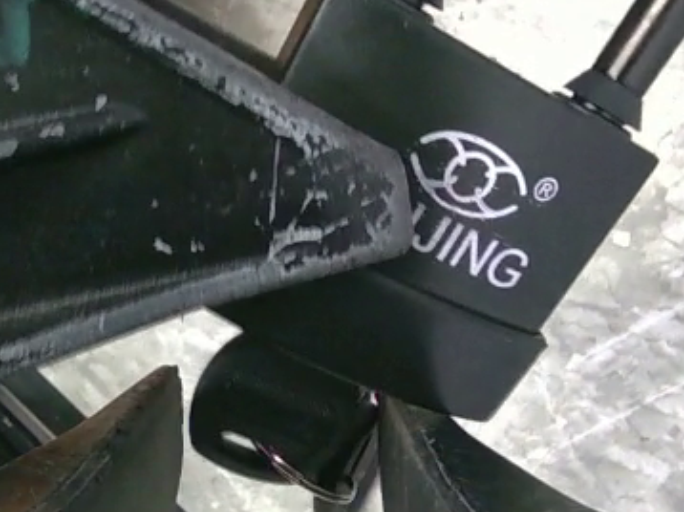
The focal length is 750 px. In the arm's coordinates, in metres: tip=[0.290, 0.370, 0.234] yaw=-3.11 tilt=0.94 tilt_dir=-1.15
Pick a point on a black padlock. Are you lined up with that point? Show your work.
Black padlock: at (526, 174)
Spot straight below the gripper: (522, 318)
Gap right in the image ≈ 0.054 m
Gap up in the image ≈ 0.034 m
Image right, in the arm's axes = (cos(yaw), sin(yaw)) = (cos(-3.11), sin(-3.11)) = (-1.000, -0.032)
Image up, in the arm's axes = (-sin(yaw), cos(yaw)) = (0.032, -1.000)
Move = gap right × image right + gap up × image up = 0.054 × (-1.000, -0.032) + 0.034 × (0.032, -1.000) = (-0.053, -0.036) m
New position = tip + move = (0.290, 0.370) + (-0.053, -0.036) = (0.237, 0.334) m
Distance to move = √((-0.053)² + (-0.036)²) = 0.064 m
Lined up (within 0.02 m)? 0.064 ≥ 0.02, so no
